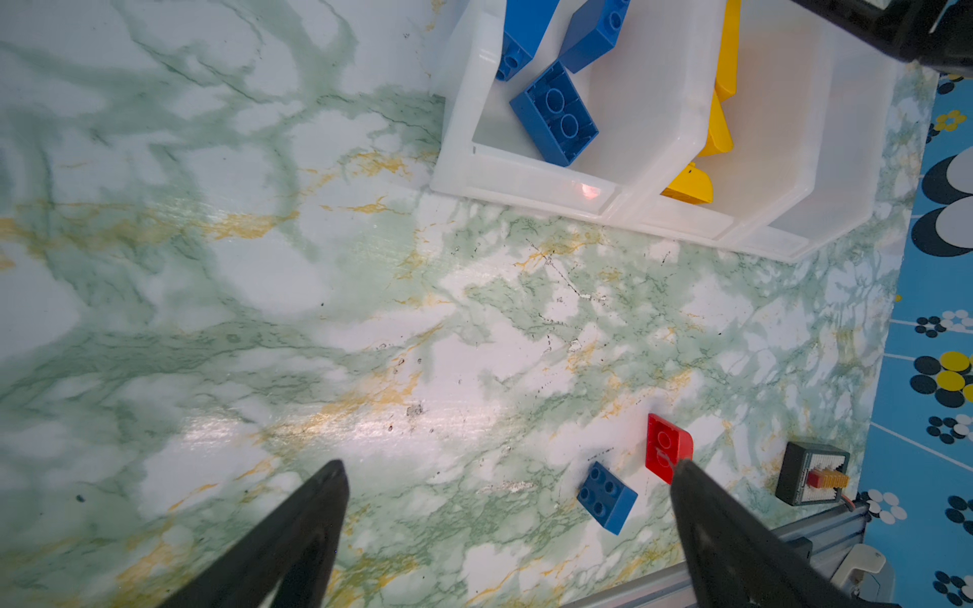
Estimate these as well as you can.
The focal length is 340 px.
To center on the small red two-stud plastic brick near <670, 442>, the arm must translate right.
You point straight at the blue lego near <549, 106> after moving 2.7 centimetres to the right and 8.4 centimetres up.
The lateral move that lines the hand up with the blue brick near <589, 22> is 5.0 centimetres to the right.
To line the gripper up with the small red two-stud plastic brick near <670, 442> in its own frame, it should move 13.8 centimetres to the right and 15.2 centimetres down.
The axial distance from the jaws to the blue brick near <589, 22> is 17.9 centimetres.
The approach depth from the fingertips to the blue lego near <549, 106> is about 16.1 centimetres.
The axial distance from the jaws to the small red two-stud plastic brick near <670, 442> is 13.5 centimetres.
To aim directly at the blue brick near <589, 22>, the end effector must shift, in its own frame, up.
